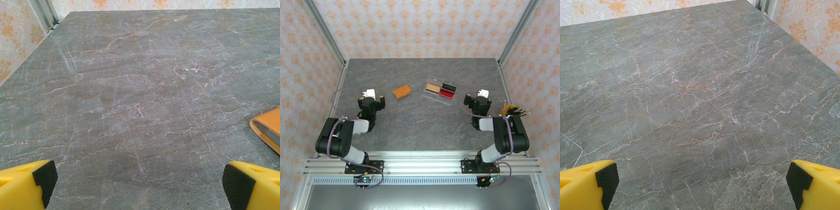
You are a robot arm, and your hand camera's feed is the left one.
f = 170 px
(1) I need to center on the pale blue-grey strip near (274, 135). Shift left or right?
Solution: Pretty sure it's right.
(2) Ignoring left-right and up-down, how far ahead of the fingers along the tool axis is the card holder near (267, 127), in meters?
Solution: Looks like 0.07 m.
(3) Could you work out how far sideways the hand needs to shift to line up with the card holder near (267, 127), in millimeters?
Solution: About 126 mm to the right, I think.
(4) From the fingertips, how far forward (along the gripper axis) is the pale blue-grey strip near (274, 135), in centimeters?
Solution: About 8 cm.
